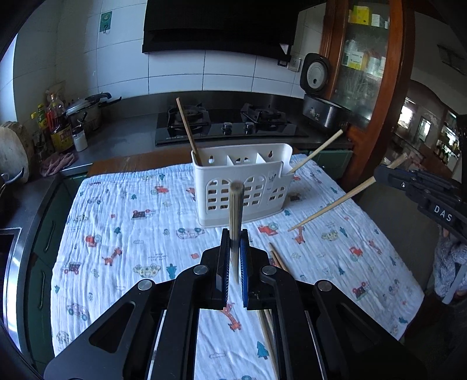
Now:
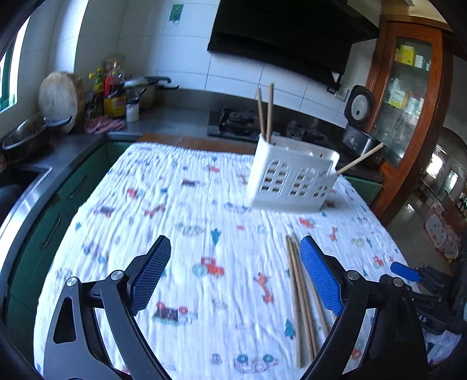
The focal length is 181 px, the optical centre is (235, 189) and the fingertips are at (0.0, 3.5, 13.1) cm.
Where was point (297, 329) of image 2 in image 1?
[269, 348]
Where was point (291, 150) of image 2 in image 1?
[230, 164]
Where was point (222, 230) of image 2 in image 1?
[177, 262]
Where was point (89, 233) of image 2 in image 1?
[67, 294]
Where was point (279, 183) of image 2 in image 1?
[225, 200]
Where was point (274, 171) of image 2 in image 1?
[215, 190]
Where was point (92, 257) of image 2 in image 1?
[77, 317]
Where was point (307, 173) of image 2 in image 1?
[254, 182]
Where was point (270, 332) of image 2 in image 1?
[242, 356]
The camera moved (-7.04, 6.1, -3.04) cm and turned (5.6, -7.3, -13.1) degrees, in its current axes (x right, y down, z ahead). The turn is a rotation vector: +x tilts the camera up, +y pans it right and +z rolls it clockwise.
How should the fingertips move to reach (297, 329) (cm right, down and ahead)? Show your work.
In image 1: (269, 348)
Lens distortion: too large to triangulate
Estimated depth ≈ 18.1 cm
Right of the camera ≈ 8.5 cm
Down from the camera ≈ 19.2 cm
Offset = (right, down, depth) − fingertips = (8.5, 19.2, 18.1) − (0.0, 3.5, 13.1) = (8.5, 15.7, 5.0) cm
Is that point where the fingertips would close? no
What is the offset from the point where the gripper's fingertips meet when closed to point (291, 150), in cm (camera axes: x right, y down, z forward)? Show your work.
In image 1: (230, 164)
Lens distortion: too large to triangulate
Estimated depth ≈ 30.1 cm
Right of the camera ≈ 9.8 cm
Down from the camera ≈ -6.7 cm
Offset = (right, down, depth) − fingertips = (9.8, -6.7, 30.1) − (0.0, 3.5, 13.1) = (9.8, -10.2, 17.0) cm
Is that point where the fingertips would close? no
